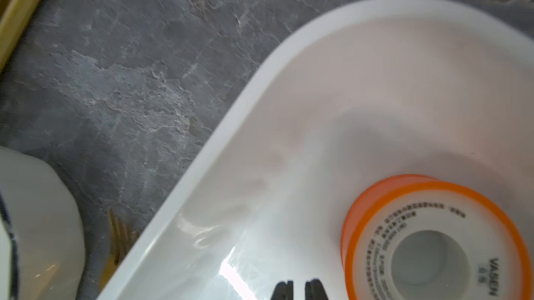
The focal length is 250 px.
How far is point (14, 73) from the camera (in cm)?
17.1
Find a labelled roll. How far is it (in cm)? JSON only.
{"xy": [434, 254], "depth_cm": 11.8}
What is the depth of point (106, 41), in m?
0.162
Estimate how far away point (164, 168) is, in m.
0.151
